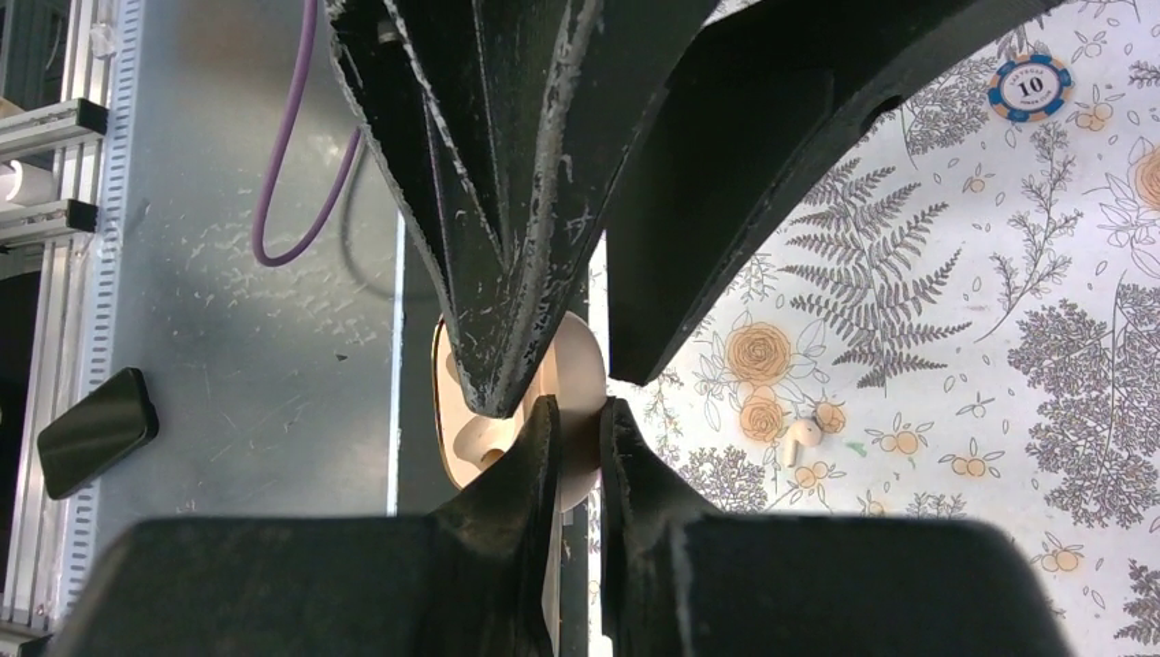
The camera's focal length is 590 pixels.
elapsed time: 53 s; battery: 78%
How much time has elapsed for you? 53 seconds
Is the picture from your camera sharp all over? No, the nearest gripper parts are blurry.
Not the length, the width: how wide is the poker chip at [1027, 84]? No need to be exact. About 4 cm.
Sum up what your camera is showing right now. A dark gripper is at a pale open case between a scuffed metal surface and a white floral-patterned one.
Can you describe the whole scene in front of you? Dark gripper fingers fill the middle and bottom of the view, around a pale, rounded case that is open. To the right is a white surface printed with ferns and orange flowers, with a poker chip and a small white earbud on it. To the left is a scuffed grey metal surface with a purple cable, a dark phone-like object and metal rails along its edge.
